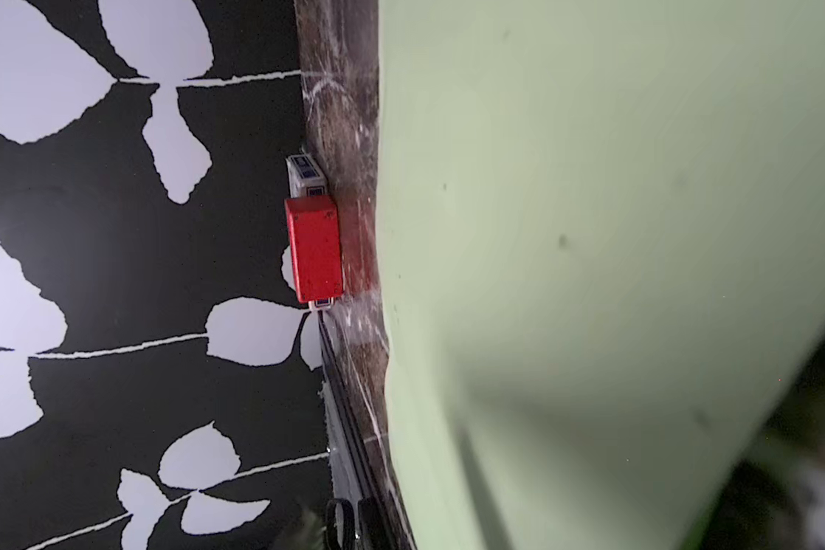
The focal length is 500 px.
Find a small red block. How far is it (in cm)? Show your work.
Location: (313, 219)
Opposite edges: (309, 196), (322, 300)
Size in the image = √((322 − 309)² + (300 − 196)²) = 105 px
True size ≈ 6.2 cm
Distance from the camera = focal length × true size / size in the image = 500 × 6.2 / 105 = 29.5 cm
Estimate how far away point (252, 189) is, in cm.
44.5
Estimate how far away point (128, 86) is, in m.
0.388
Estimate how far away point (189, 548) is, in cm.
54.8
